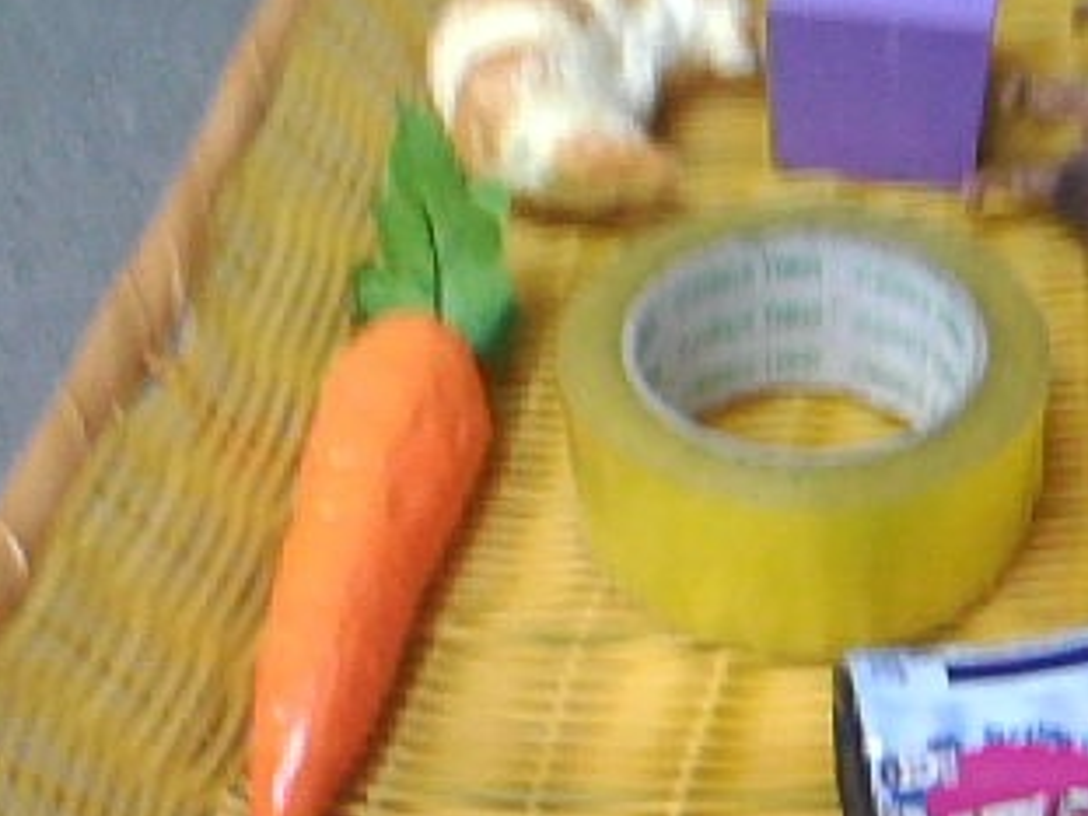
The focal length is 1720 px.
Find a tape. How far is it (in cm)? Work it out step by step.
Position in the image: (771, 551)
Edges: (568, 430), (1040, 430)
Size in the image = 1040 - 568 = 472 px
Actual size: about 10.1 cm
Depth = focal length * actual size / size in the image = 1720 * 10.1 / 472 = 36.8 cm
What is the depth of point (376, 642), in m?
0.36
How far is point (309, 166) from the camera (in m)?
0.45
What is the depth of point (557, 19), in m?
0.47
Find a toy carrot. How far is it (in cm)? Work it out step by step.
Position in the image: (400, 429)
Edges: (299, 473), (463, 521)
Size in the image = sqrt((463 - 299)^2 + (521 - 473)^2) = 171 px
Actual size: about 3.8 cm
Depth = focal length * actual size / size in the image = 1720 * 3.8 / 171 = 38.2 cm
